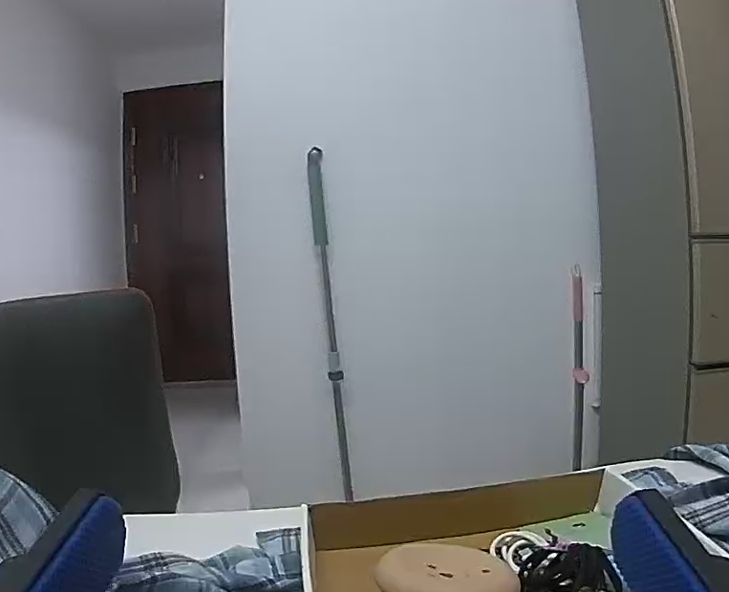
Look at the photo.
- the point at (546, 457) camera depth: 1509 mm.
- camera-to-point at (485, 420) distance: 1492 mm.
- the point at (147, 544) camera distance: 419 mm.
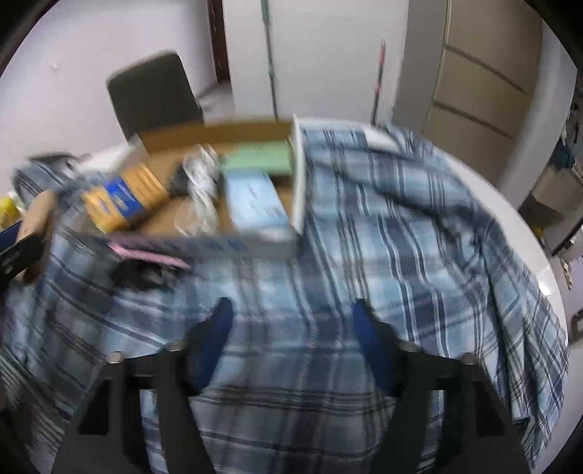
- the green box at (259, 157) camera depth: 231 mm.
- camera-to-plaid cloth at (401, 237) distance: 195 mm.
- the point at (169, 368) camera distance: 61 mm.
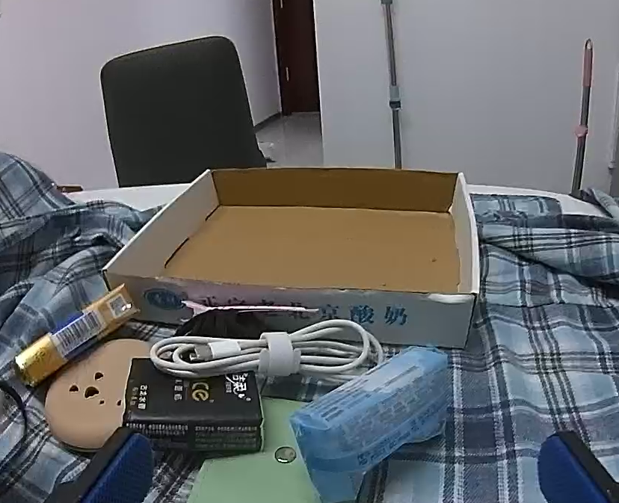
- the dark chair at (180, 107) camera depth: 1076 mm.
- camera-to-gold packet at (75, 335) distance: 244 mm.
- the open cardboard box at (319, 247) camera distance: 372 mm.
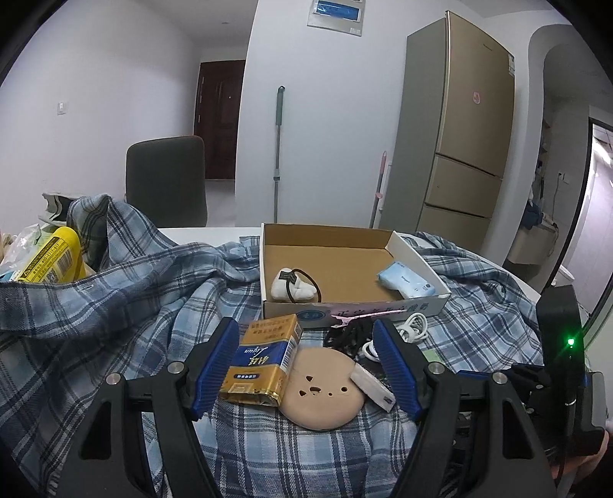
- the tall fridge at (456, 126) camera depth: 786 mm.
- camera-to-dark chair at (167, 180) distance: 818 mm.
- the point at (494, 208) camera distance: 1013 mm.
